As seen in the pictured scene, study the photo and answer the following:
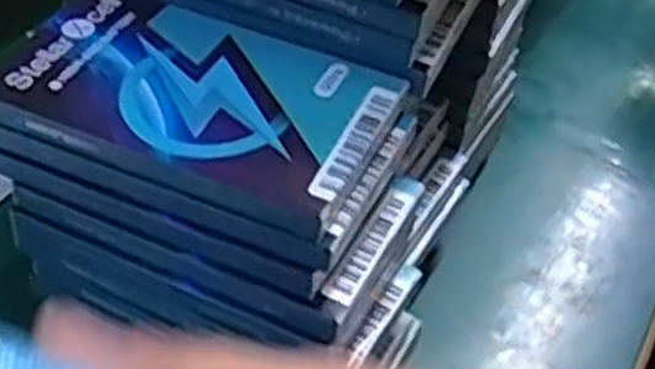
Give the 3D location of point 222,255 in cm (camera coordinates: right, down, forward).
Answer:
(-3.6, 2.4, 33.9)

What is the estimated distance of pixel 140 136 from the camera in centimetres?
32.8

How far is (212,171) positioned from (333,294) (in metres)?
0.060

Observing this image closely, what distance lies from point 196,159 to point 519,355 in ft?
0.644

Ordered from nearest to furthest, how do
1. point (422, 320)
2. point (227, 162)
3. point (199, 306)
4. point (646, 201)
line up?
point (227, 162) < point (199, 306) < point (422, 320) < point (646, 201)

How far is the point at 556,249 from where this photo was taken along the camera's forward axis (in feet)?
1.626

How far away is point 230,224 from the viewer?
0.329 m

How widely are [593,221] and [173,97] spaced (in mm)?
260

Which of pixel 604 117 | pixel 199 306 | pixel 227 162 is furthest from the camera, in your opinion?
pixel 604 117

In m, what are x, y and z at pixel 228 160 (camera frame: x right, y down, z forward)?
(-0.032, -0.008, 0.322)

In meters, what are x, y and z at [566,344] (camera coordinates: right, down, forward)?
(0.110, 0.074, 0.449)

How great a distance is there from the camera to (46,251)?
0.381m

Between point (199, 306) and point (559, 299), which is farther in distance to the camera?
point (559, 299)

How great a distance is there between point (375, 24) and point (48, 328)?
180mm

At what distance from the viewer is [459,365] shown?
43.5 centimetres

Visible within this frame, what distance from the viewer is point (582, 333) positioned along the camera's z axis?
455 millimetres

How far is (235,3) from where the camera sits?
1.219 ft

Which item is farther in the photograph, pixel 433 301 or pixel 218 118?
pixel 433 301

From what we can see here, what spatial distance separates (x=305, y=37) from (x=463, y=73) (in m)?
0.099

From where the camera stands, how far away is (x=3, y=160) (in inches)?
14.18

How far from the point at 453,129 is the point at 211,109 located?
0.510 feet

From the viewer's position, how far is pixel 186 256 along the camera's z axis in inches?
13.58

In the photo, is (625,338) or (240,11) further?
(625,338)
